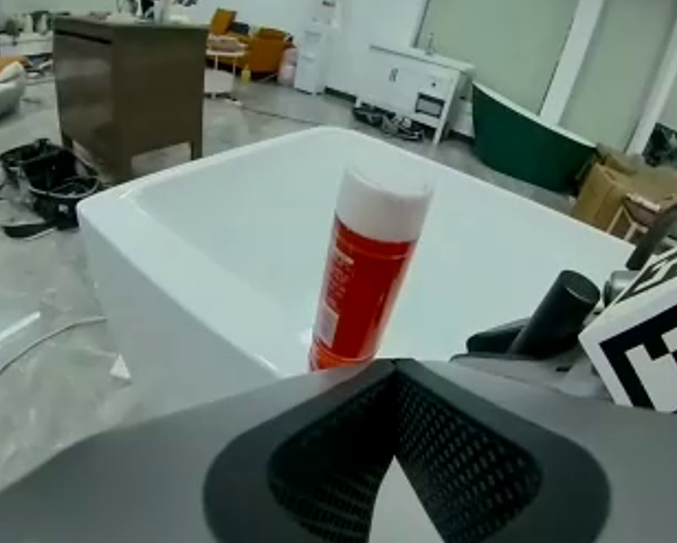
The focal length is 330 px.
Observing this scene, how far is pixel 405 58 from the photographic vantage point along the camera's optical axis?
2635 millimetres

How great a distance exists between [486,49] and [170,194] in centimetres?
345.4

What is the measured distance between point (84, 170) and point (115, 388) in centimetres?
108.5

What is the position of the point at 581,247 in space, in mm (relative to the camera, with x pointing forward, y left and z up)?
(721, -621, 38)

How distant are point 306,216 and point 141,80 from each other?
3.218 feet

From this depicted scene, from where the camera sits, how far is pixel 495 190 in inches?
30.62

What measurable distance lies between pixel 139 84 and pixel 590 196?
8.937 ft

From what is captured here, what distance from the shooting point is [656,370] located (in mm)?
136

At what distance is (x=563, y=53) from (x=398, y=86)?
1695 mm

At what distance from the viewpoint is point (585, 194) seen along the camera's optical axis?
1.98 m

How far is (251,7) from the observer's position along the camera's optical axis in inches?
141.98

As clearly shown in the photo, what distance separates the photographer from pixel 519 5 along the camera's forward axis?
2239 millimetres

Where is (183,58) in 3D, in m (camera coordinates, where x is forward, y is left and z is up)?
(1.223, 0.719, 0.897)

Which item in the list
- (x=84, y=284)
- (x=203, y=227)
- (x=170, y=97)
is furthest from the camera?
(x=170, y=97)

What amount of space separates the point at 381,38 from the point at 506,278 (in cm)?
341.4

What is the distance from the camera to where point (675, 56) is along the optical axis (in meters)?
1.62

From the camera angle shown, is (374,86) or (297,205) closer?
(297,205)

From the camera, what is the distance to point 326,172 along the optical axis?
0.90 metres

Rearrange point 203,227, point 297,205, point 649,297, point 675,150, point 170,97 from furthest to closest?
point 675,150
point 170,97
point 297,205
point 203,227
point 649,297

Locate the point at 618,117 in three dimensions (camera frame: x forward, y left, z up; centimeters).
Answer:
(230.9, -274.2, 140.2)

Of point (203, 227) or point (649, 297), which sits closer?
point (649, 297)

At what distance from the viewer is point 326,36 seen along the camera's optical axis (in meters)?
3.21
